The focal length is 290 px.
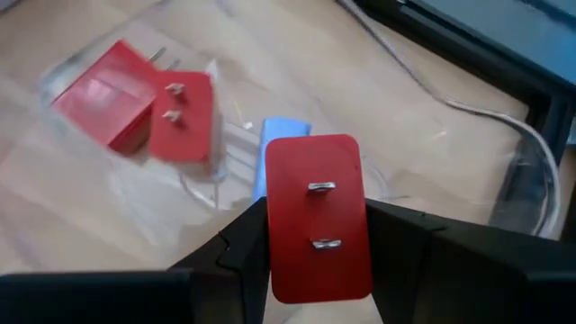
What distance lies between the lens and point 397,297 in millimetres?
72

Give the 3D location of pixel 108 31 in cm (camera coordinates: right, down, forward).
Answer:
(-12.8, -9.3, 20.8)

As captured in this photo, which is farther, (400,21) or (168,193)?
(400,21)

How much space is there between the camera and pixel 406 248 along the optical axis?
0.219 feet

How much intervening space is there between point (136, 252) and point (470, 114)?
26.0cm

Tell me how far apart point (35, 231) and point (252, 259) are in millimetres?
184

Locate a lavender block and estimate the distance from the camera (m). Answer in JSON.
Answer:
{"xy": [286, 127], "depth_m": 0.162}

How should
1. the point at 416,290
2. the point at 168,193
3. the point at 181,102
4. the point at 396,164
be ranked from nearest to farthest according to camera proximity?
the point at 416,290, the point at 181,102, the point at 168,193, the point at 396,164

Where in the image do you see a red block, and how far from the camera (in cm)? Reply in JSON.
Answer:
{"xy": [317, 216], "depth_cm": 8.3}

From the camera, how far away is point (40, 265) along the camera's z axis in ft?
0.57

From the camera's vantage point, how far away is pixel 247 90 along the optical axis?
21.2 centimetres

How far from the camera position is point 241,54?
21.7 centimetres

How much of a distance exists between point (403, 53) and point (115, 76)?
207mm

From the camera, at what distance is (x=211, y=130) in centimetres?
15.0

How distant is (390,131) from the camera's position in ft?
0.72

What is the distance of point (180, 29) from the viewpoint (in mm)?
215

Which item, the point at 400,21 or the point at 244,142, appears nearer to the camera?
the point at 244,142

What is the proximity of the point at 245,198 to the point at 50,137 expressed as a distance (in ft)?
0.44

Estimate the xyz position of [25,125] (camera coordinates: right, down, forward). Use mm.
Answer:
(-170, -24, 190)
